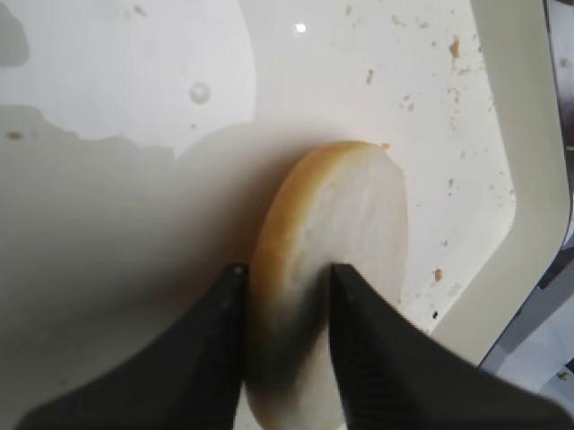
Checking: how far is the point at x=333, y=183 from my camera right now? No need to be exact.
11 cm
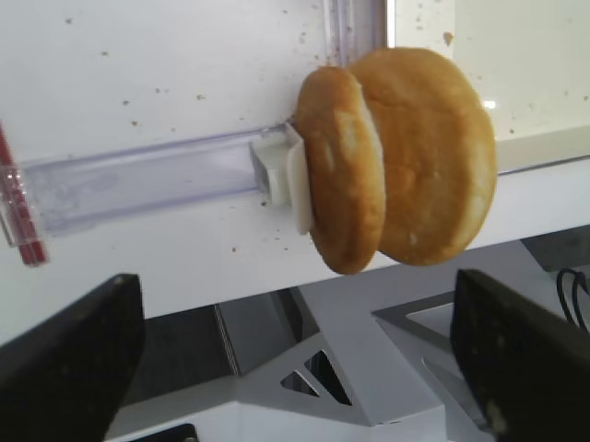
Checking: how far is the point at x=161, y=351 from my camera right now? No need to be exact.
112 cm
